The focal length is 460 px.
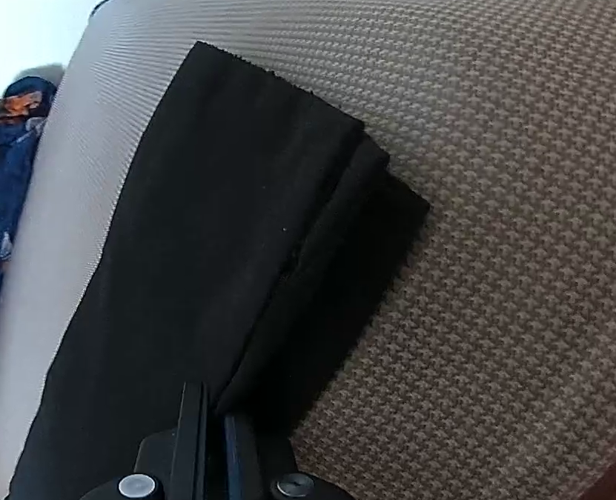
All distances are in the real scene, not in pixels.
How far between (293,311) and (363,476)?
4.6cm

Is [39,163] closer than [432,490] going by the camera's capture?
No

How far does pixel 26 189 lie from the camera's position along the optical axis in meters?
0.528

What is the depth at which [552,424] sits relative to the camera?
0.264 feet

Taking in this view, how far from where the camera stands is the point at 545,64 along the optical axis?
95mm

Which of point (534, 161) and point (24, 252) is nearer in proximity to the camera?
point (534, 161)

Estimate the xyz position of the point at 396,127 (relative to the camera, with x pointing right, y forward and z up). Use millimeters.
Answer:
(25, 121, 33)

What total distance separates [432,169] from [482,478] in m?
0.074

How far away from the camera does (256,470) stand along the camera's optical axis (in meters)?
0.084

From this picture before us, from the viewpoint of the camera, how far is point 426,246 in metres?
0.108

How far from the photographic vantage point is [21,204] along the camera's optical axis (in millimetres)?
530

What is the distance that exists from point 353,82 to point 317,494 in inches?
4.51

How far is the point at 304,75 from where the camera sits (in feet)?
0.501

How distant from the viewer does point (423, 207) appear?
11.1 centimetres

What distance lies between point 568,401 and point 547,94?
0.068 m

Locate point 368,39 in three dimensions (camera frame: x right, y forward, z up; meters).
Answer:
(0.022, 0.138, 0.068)

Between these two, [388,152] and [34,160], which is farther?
[34,160]

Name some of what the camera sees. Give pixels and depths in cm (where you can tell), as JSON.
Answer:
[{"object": "pants", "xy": [219, 236]}, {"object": "cushion", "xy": [552, 146], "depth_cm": 9.1}]
